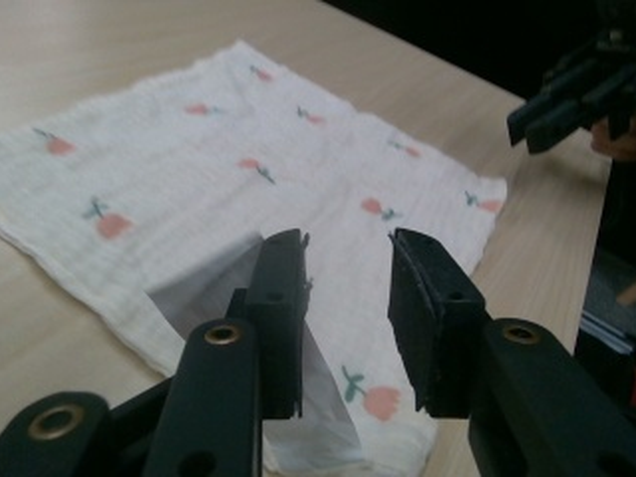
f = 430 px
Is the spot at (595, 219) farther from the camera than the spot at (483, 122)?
nope

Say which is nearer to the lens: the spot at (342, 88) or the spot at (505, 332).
the spot at (505, 332)

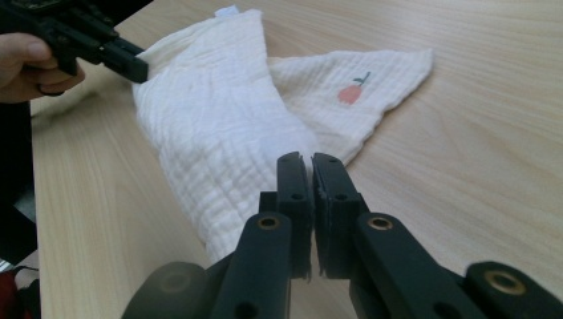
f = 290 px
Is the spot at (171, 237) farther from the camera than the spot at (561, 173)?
yep

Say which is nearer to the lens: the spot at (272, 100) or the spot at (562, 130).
the spot at (562, 130)

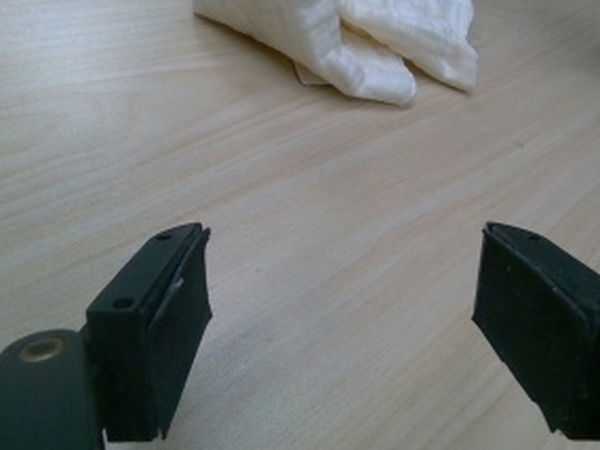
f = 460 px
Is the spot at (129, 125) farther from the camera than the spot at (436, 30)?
nope

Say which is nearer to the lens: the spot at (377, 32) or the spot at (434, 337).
the spot at (434, 337)

